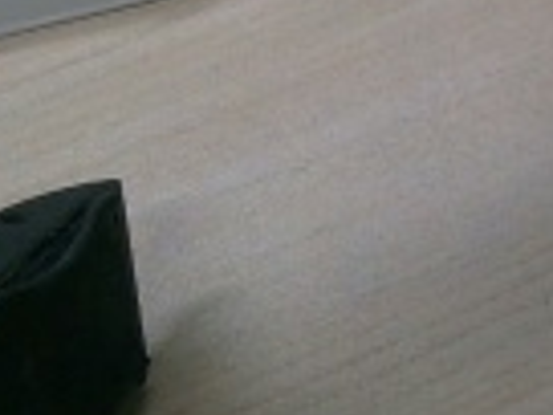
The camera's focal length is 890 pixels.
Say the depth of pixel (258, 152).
11.8 cm

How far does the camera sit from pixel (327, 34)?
12.4 cm

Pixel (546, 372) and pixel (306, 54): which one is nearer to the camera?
Pixel (546, 372)

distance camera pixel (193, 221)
11.6 cm

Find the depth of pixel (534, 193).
10.8 cm

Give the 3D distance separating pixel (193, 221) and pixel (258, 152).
1.2 cm

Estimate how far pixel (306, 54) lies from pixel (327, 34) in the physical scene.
0.4 cm

